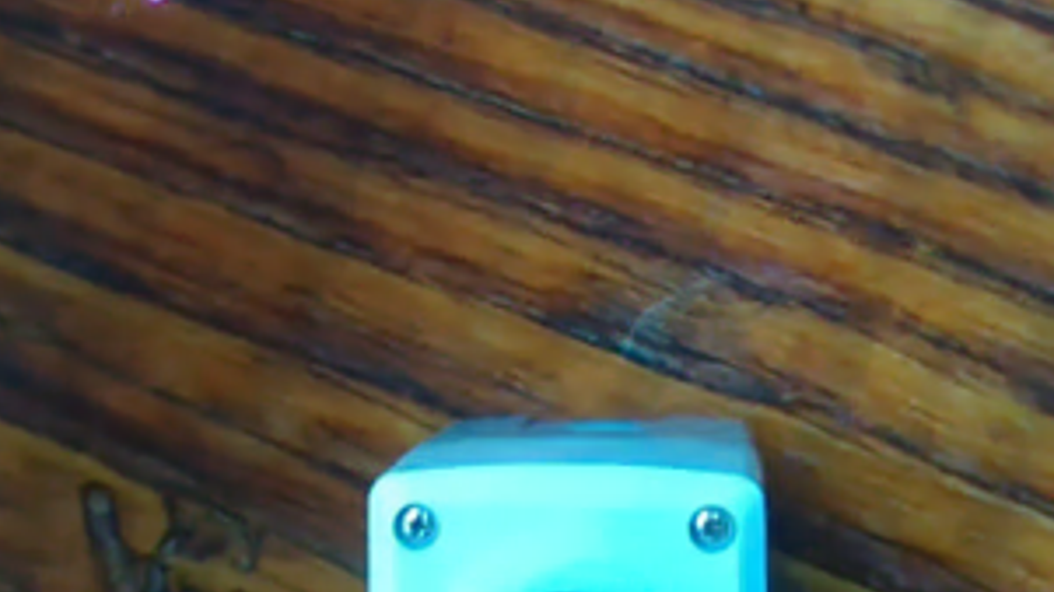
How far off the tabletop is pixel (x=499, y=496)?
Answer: Roughly 10.6 centimeters.
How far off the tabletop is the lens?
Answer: Roughly 34.3 centimeters.
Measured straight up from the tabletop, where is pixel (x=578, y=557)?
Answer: Roughly 10.8 centimeters.
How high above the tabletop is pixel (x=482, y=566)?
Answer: Roughly 10.8 centimeters.
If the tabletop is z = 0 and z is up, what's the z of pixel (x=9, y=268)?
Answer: Roughly 0.0 centimeters.
